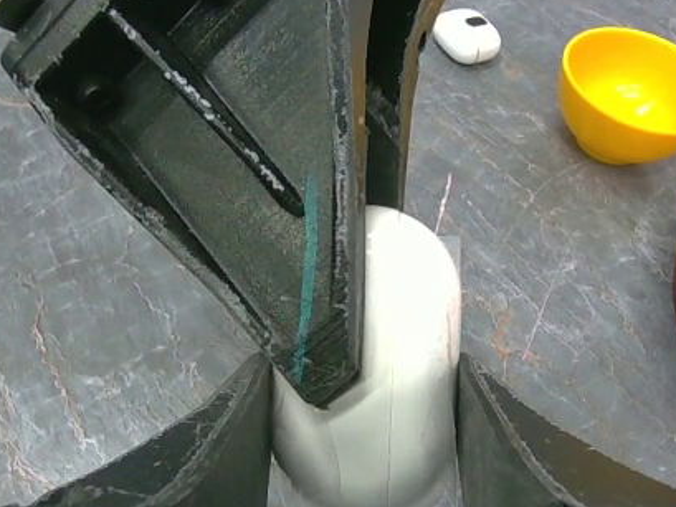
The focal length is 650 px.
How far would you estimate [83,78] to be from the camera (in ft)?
0.42

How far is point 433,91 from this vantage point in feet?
1.62

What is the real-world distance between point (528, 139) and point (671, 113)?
10.1 centimetres

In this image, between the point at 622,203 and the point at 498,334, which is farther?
the point at 622,203

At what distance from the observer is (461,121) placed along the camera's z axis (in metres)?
0.47

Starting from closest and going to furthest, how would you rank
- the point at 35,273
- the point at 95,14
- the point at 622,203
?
the point at 95,14, the point at 35,273, the point at 622,203

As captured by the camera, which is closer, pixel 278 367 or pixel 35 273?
pixel 278 367

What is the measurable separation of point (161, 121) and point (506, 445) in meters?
0.09

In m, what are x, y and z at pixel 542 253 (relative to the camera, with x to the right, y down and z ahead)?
(0.131, 0.000, 0.406)

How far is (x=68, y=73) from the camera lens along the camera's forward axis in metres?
0.12

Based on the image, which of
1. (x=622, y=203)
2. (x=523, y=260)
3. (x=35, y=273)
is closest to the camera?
(x=35, y=273)

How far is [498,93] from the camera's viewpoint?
499 millimetres

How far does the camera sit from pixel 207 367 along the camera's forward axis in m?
0.34

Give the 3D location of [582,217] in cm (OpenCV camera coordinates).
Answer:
(16.5, -2.4, 42.8)

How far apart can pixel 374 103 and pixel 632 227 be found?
1.102 ft

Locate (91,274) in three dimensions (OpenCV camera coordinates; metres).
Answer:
(-0.138, 0.012, 0.369)

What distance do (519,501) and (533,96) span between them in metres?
0.46

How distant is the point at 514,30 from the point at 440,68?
9.4 cm

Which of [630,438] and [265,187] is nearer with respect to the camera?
[265,187]

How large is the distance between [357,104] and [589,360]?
0.960 ft

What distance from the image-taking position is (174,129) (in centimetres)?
13.2

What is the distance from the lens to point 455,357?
13.5 centimetres

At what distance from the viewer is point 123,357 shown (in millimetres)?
340
